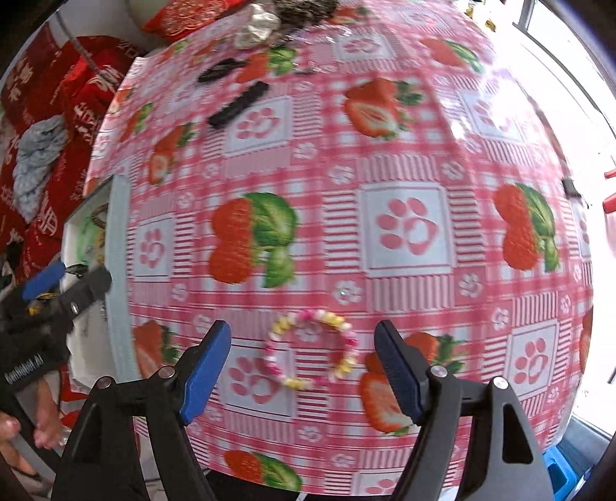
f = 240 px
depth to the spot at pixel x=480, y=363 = 13.4 centimetres
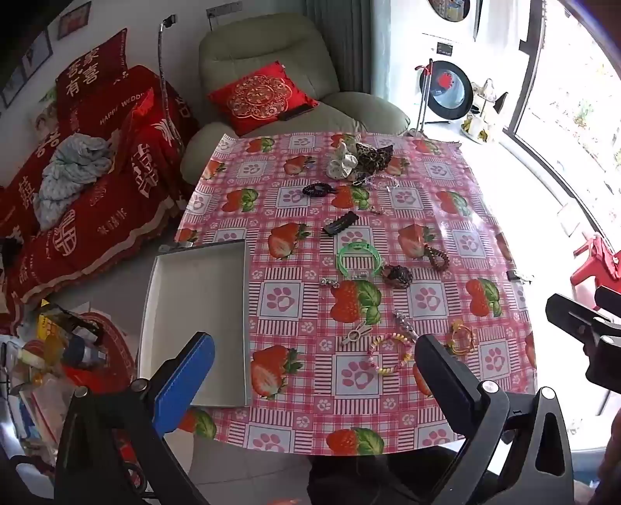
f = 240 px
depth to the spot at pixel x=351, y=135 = 64.8 centimetres
